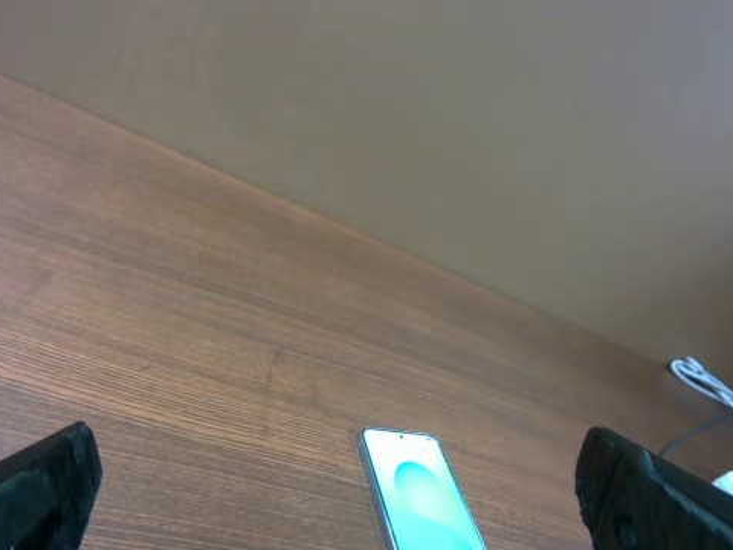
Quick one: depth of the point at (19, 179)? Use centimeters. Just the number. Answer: 38.4
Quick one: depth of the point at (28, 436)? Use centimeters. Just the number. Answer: 23.4
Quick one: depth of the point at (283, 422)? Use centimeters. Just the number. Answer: 32.8
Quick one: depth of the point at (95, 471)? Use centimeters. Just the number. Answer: 9.2
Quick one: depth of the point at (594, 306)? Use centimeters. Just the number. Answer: 77.1
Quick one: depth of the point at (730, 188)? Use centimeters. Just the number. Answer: 68.3
